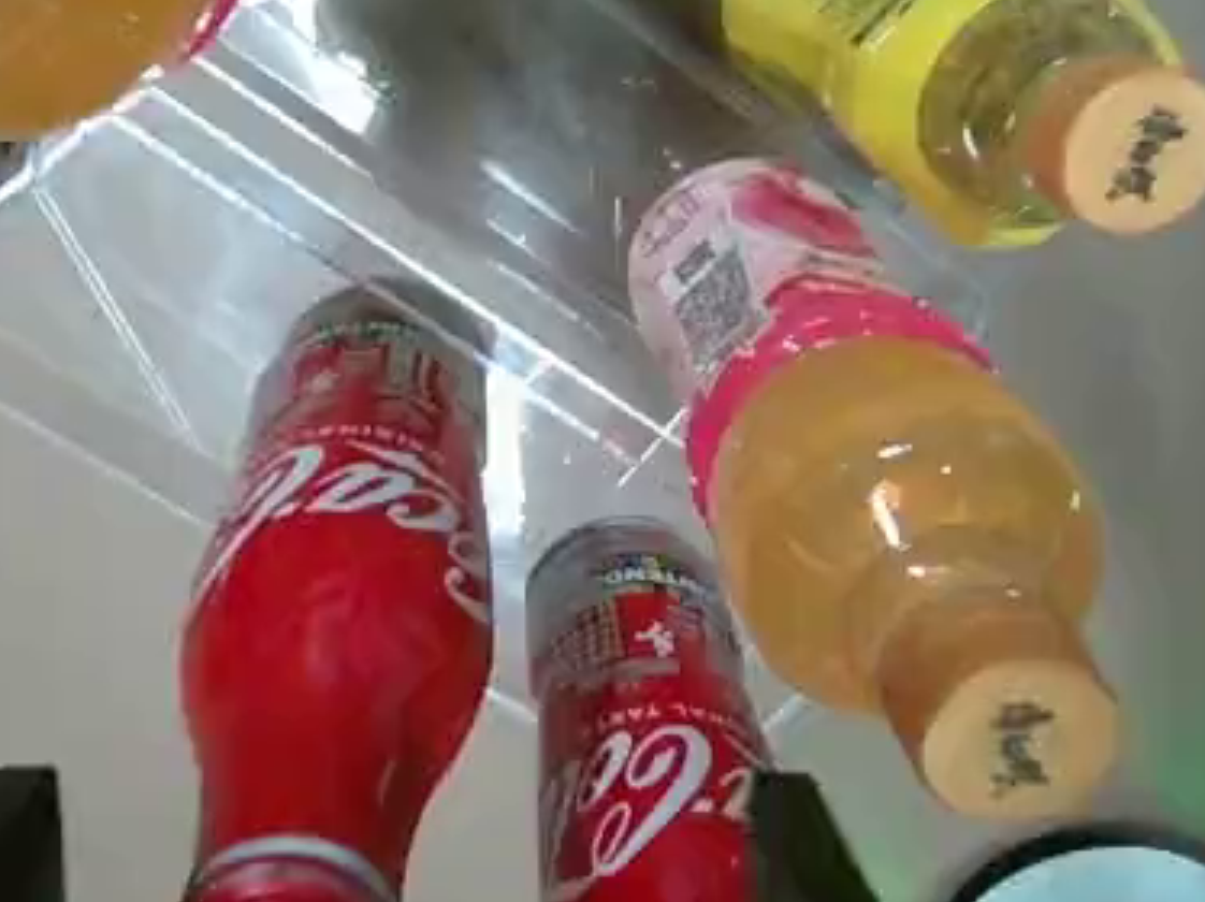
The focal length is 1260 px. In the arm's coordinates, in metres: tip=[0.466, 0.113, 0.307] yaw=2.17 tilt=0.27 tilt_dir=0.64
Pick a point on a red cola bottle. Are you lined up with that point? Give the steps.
Red cola bottle: pixel (339, 645)
Spot straight below the gripper: (426, 632)
Gap right in the picture ≈ -0.012 m
Gap up in the picture ≈ 0.002 m
Picture right, in the arm's axes = (cos(yaw), sin(yaw)) = (cos(2.17), sin(2.17)) = (-0.564, 0.826)
Picture up, in the arm's axes = (-sin(yaw), cos(yaw)) = (-0.826, -0.564)
Move = gap right × picture right + gap up × picture up = -0.012 × (-0.564, 0.826) + 0.002 × (-0.826, -0.564) = (0.005, -0.011) m
Target = tip + move = (0.466, 0.113) + (0.005, -0.011) = (0.471, 0.102) m
Length of the move = √(0.005² + (-0.011)²) = 0.012 m
Lined up (within 0.02 m)? 0.012 < 0.02, so yes
